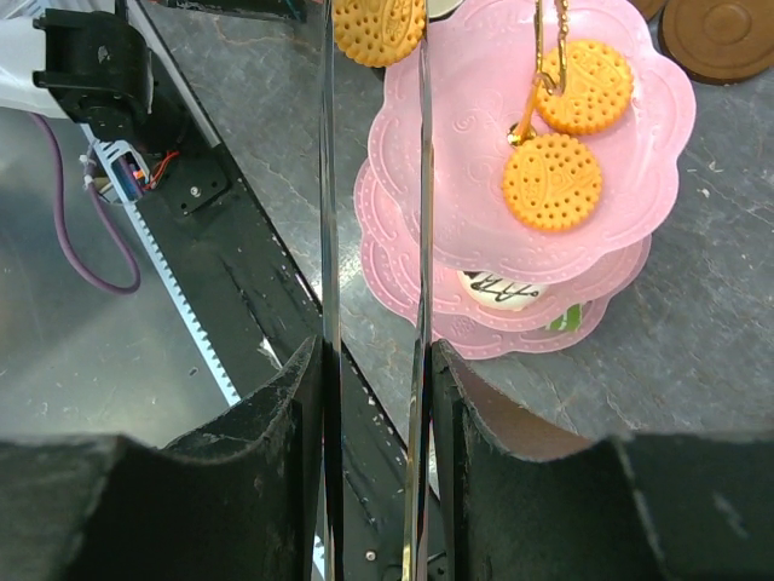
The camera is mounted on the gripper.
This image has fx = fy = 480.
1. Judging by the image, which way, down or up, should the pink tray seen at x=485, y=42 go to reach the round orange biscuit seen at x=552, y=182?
down
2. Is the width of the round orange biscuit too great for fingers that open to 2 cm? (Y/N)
Y
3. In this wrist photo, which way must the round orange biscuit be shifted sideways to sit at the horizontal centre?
left
